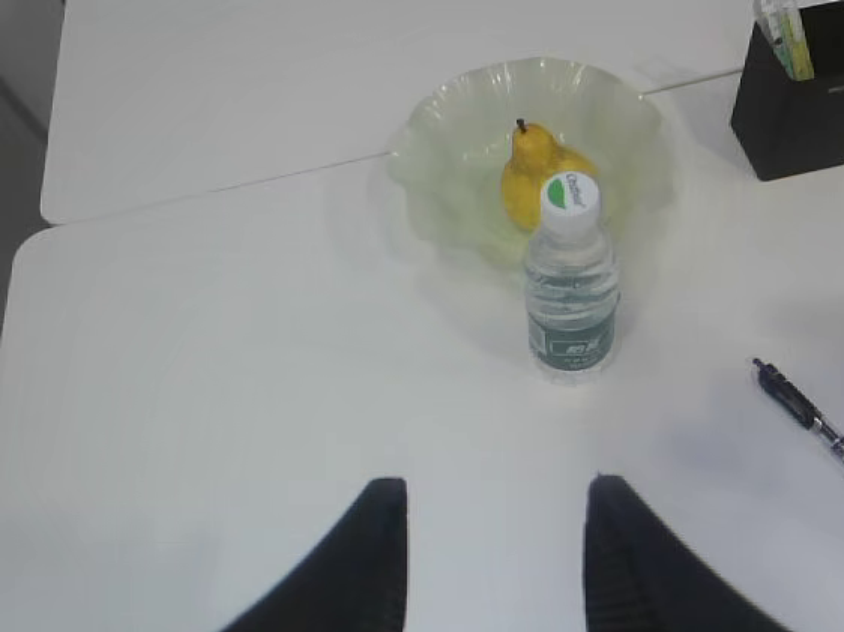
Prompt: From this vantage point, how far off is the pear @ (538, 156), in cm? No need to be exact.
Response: 54 centimetres

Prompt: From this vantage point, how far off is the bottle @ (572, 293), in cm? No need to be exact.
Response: 43 centimetres

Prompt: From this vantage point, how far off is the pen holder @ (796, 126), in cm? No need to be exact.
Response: 55 centimetres

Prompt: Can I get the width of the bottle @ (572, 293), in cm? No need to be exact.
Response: 5 centimetres

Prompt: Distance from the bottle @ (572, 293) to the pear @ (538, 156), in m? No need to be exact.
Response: 0.15 metres

